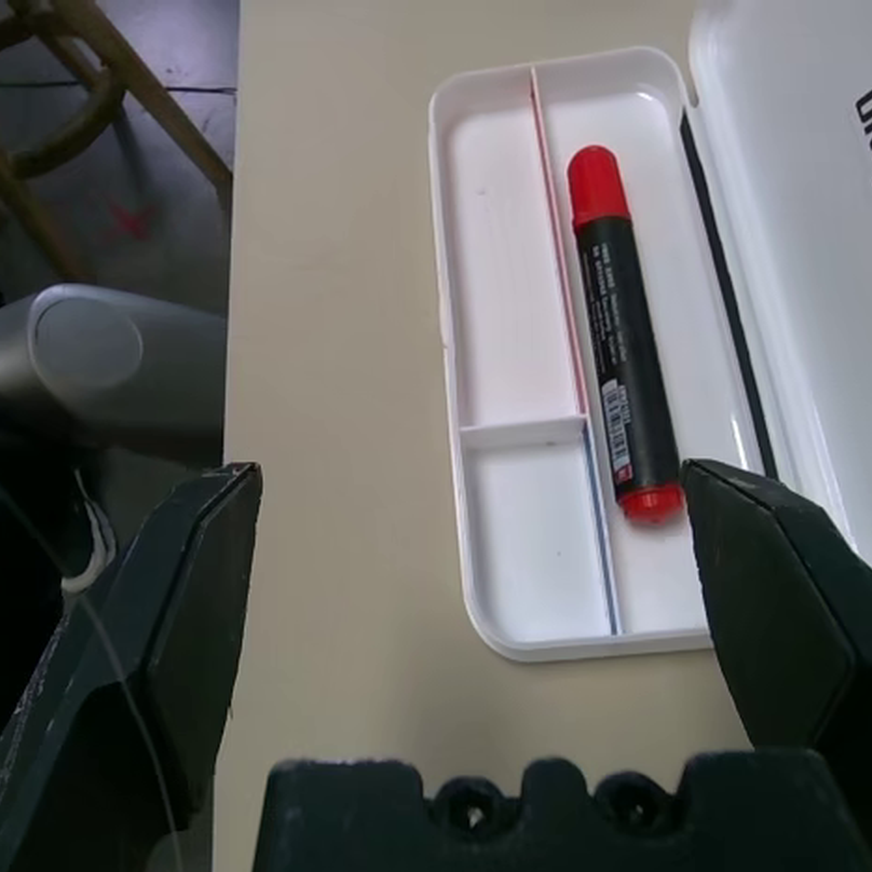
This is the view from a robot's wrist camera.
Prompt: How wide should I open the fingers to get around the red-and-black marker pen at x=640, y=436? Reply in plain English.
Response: I'd estimate 16 mm.

